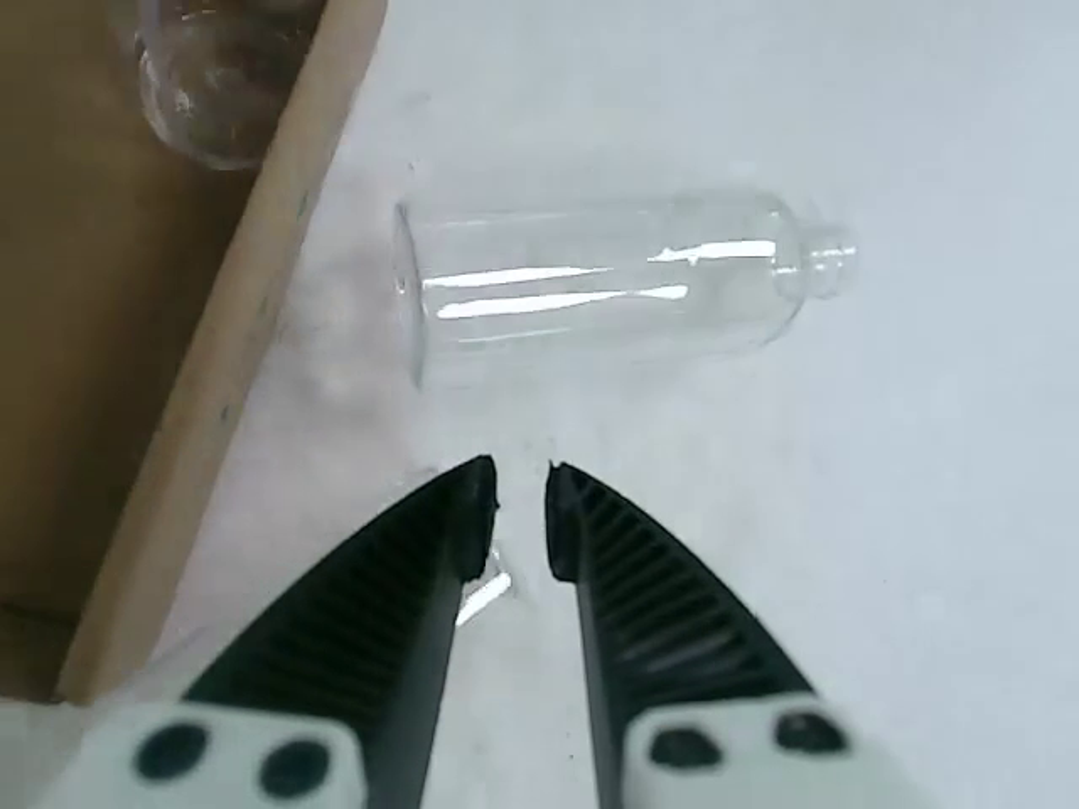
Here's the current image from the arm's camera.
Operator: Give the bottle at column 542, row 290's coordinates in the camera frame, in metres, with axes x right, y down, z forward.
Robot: [-0.003, -0.033, 0.216]
